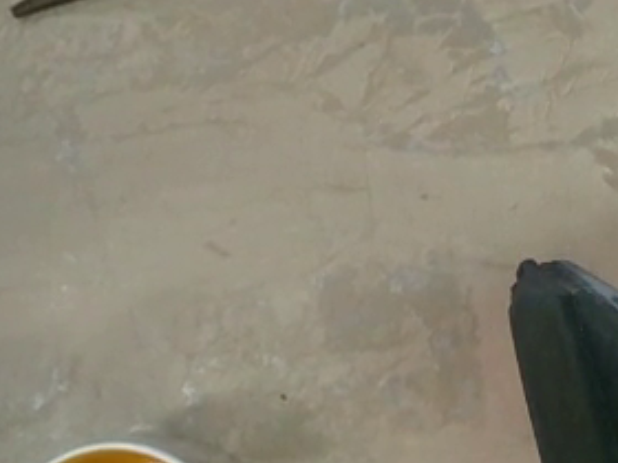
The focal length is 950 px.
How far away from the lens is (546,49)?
0.481m

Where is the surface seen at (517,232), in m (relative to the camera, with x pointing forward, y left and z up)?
(0.464, -0.101, 0.000)

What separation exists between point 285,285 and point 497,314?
0.102 metres

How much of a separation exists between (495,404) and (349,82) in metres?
0.172

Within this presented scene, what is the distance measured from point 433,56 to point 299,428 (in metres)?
0.196

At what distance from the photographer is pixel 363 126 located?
479 mm

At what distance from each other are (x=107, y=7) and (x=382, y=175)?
0.174m

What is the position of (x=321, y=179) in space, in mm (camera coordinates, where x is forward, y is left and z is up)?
(474, -6, 27)

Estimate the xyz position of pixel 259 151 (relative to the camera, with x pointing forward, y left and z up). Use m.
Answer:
(0.480, 0.025, 0.042)

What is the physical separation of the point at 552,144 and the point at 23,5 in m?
0.287

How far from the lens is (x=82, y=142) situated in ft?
1.594

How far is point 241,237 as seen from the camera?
471mm

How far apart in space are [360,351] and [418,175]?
0.091 m

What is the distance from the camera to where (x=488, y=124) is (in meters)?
0.475

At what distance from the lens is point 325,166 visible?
476mm

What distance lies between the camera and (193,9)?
49.8 centimetres

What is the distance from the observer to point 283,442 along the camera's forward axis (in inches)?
17.73

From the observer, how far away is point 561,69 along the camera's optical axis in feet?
1.570
